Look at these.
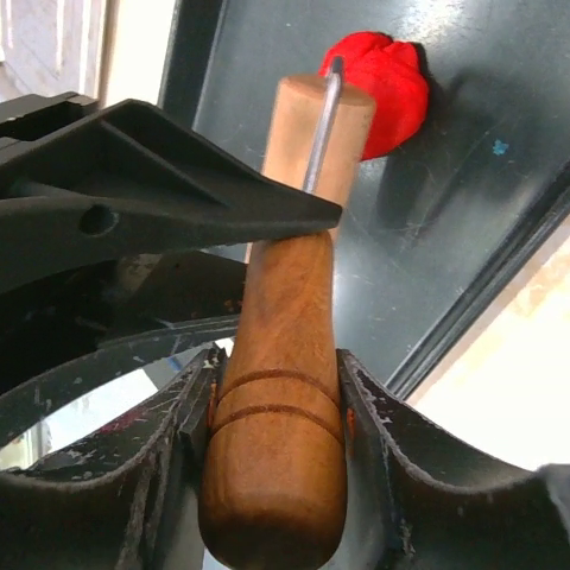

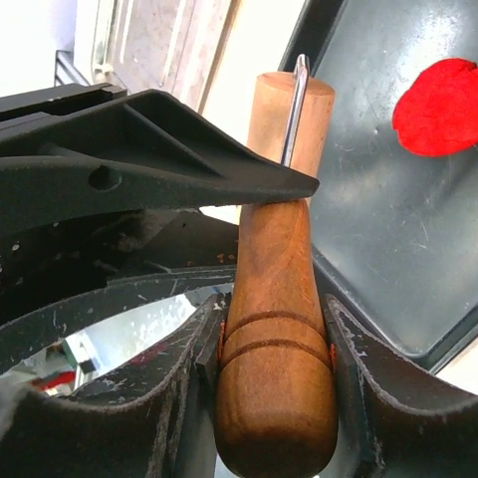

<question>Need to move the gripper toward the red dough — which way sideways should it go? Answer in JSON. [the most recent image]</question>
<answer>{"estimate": "right"}</answer>
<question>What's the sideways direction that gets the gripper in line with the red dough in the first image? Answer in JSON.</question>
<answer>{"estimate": "right"}</answer>
